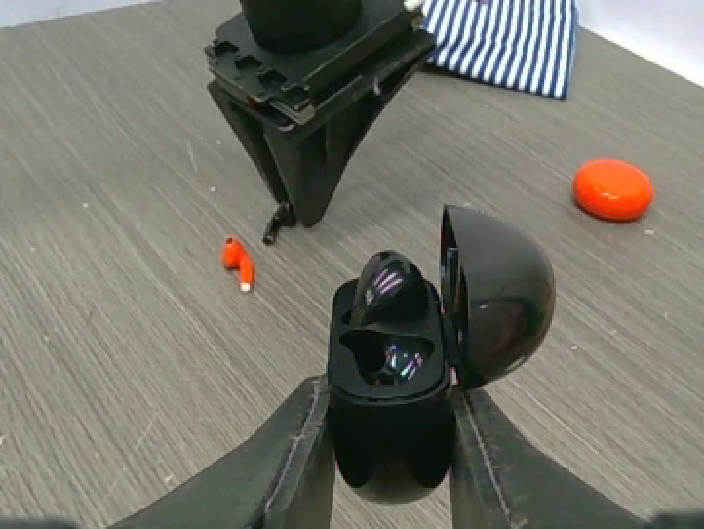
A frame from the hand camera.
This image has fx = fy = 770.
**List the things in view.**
An open black earbud case with an earbud in it, a small black earbud-like item, an orange earbud, a rounded orange case, a striped cloth, and two black grippers over a grey-brown tabletop.

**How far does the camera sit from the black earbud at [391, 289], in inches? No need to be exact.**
About 5 inches.

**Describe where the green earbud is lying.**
There is no green earbud, but an orange one is lying on the table near the tip of the other robot gripper.

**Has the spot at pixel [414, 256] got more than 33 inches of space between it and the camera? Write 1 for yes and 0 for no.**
0

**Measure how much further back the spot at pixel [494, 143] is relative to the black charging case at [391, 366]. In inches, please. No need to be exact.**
About 16 inches.

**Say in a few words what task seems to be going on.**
Putting earbuds into a charging case

